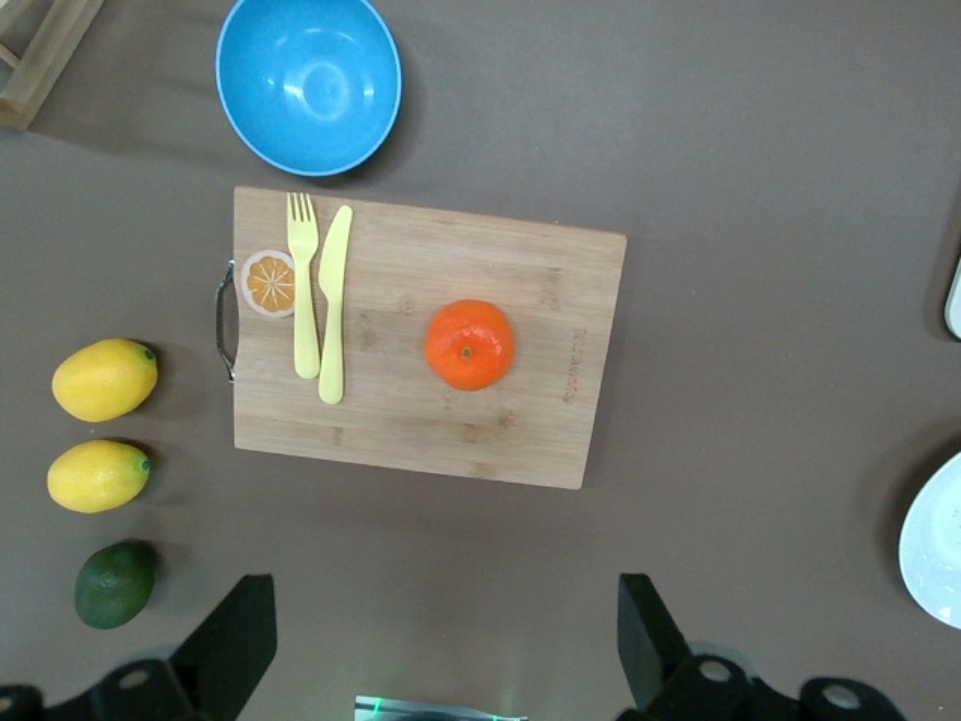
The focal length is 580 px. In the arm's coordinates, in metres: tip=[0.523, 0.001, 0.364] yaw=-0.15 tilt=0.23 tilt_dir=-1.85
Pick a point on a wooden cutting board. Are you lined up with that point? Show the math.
Wooden cutting board: at (415, 259)
Where the gripper would land: (483, 325)
Offset right in the image ≈ -0.058 m
Offset up in the image ≈ 0.046 m
Image right, in the arm's axes = (cos(yaw), sin(yaw)) = (cos(-0.15), sin(-0.15)) = (0.989, -0.149)
Image up, in the arm's axes = (-sin(yaw), cos(yaw)) = (0.149, 0.989)
Move = offset right × image right + offset up × image up = -0.058 × (0.989, -0.149) + 0.046 × (0.149, 0.989) = (-0.051, 0.054) m
New position = tip + move = (0.523, 0.001) + (-0.051, 0.054) = (0.472, 0.055) m
Distance to move = √((-0.051)² + 0.054²) = 0.074 m
Lined up (within 0.02 m)? 0.074 ≥ 0.02, so no
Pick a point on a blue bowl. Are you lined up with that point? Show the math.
Blue bowl: at (308, 68)
Where the gripper would land: (483, 325)
Offset right in the image ≈ -0.136 m
Offset up in the image ≈ 0.196 m
Image right, in the arm's axes = (cos(yaw), sin(yaw)) = (cos(-0.15), sin(-0.15)) = (0.989, -0.149)
Image up, in the arm's axes = (-sin(yaw), cos(yaw)) = (0.149, 0.989)
Move = offset right × image right + offset up × image up = -0.136 × (0.989, -0.149) + 0.196 × (0.149, 0.989) = (-0.105, 0.214) m
New position = tip + move = (0.523, 0.001) + (-0.105, 0.214) = (0.418, 0.215) m
Distance to move = √((-0.105)² + 0.214²) = 0.238 m
Lined up (within 0.02 m)? 0.238 ≥ 0.02, so no
